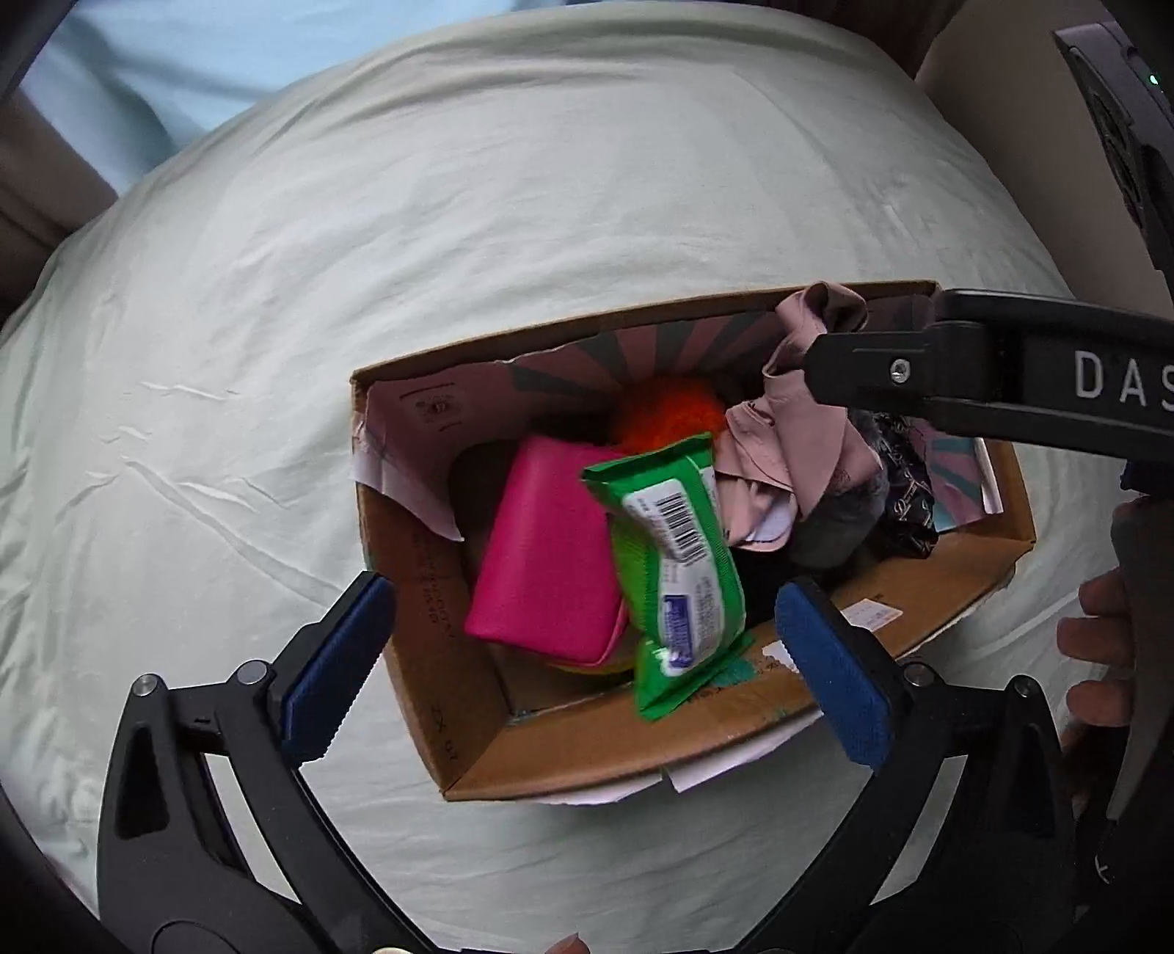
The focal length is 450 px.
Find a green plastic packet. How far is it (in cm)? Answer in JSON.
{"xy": [674, 564], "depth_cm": 16.3}
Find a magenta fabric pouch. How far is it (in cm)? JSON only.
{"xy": [548, 588], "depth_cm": 17.8}
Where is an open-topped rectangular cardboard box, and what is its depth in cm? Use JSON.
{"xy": [475, 746], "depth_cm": 15.2}
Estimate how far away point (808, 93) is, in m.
0.364
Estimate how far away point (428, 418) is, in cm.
20.4
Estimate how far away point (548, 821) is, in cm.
19.5
